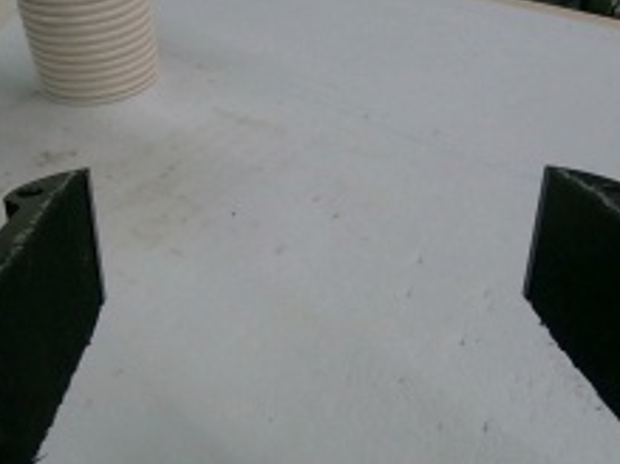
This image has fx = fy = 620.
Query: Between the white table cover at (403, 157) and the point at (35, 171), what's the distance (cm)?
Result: Around 18.0 cm.
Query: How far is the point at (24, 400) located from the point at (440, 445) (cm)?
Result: It's about 13.8 cm.
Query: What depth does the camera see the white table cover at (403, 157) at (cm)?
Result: Close to 30.3 cm.
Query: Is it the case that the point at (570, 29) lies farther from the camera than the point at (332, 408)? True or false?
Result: True.
